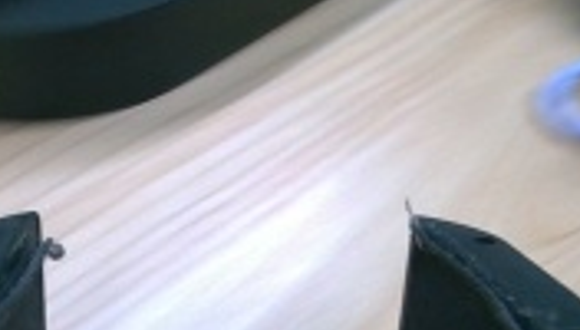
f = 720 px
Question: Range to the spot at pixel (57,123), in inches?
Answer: It's about 7.3in away.

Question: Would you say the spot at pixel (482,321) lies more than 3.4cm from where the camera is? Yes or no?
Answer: Yes.

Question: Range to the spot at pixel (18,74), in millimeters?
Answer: 171mm or so.

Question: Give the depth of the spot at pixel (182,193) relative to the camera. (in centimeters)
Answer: Somewhere near 17.5cm.

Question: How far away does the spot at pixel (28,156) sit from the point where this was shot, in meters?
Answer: About 0.176m.

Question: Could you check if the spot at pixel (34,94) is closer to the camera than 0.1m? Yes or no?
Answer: No.

